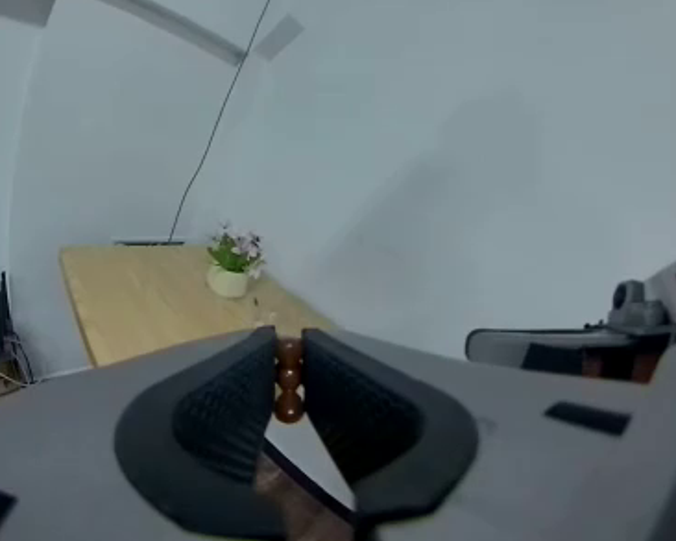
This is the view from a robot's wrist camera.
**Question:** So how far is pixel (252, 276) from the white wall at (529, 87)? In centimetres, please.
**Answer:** The distance is about 88.5 centimetres.

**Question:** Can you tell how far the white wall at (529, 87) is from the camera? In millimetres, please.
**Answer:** Roughly 545 millimetres.

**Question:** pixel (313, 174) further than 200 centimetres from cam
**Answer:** no

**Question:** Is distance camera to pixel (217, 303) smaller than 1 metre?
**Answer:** yes

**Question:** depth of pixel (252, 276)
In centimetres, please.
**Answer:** Somewhere near 76.6 centimetres.

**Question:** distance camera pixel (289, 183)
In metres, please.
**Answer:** Approximately 0.934 metres.

